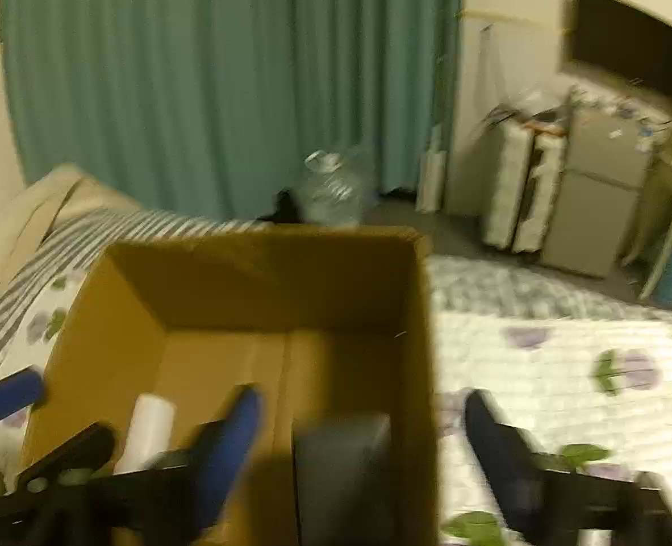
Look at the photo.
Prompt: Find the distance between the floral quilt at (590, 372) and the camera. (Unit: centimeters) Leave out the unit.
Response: 22.4

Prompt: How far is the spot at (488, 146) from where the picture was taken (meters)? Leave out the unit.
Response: 1.645

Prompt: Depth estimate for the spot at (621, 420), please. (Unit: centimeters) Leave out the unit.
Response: 18.3

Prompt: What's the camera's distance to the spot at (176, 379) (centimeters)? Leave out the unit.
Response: 25.4

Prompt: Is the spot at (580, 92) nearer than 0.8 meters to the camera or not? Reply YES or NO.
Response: NO

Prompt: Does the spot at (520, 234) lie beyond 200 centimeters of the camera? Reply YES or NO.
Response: NO

